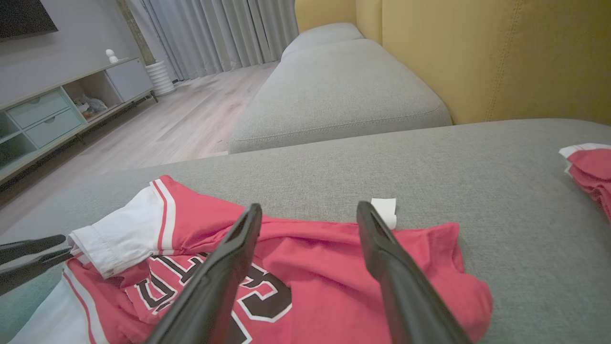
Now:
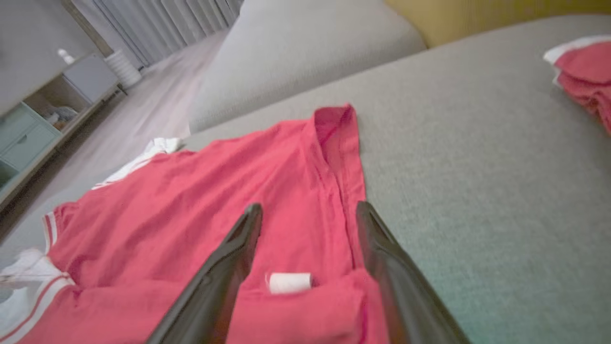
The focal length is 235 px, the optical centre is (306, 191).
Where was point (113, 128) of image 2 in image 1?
[137, 129]
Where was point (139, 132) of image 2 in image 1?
[163, 138]
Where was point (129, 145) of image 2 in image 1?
[150, 147]
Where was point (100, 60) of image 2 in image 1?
[142, 66]
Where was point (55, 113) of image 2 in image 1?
[86, 103]
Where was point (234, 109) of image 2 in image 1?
[276, 138]
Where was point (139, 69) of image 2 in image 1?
[173, 82]
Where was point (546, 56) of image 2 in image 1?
[561, 151]
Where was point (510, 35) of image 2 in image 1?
[529, 127]
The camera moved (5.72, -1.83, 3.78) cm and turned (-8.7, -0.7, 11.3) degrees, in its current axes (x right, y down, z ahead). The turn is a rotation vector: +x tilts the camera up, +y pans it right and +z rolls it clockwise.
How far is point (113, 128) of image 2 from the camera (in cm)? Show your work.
In image 1: (137, 129)
Lens distortion: small
Corrected for the turn = (137, 129) rotated by (8.7, 0.7, -11.3) degrees = (122, 126)
Shift in x = 122 - 113 = 9 px, too small to triangulate
Estimated depth ≈ 191.1 cm
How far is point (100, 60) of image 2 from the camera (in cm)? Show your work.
In image 1: (142, 66)
Lens distortion: too large to triangulate
Estimated depth ≈ 223.9 cm
